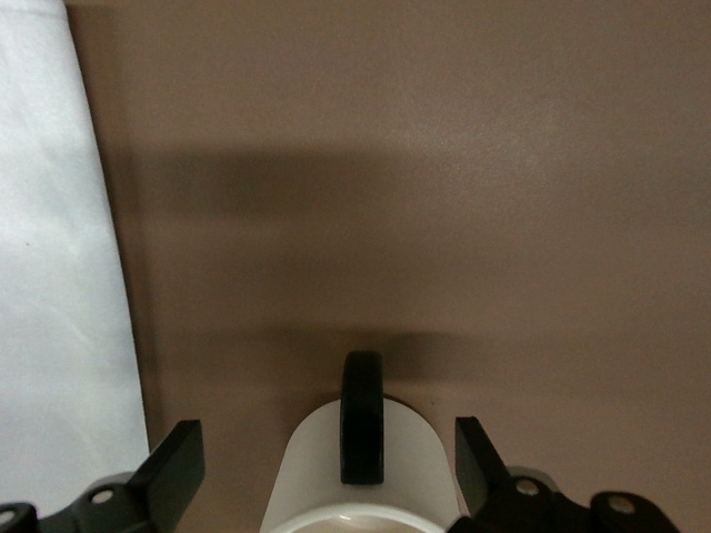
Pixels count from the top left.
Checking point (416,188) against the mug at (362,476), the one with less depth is the mug at (362,476).
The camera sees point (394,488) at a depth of 16.0 cm.
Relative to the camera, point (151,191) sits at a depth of 20.6 cm.
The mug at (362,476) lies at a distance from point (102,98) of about 20.0 cm.
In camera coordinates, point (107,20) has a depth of 18.9 cm.
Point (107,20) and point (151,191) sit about 7.6 cm from each other.
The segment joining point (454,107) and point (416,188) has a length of 4.0 cm.
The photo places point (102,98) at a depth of 19.7 cm.
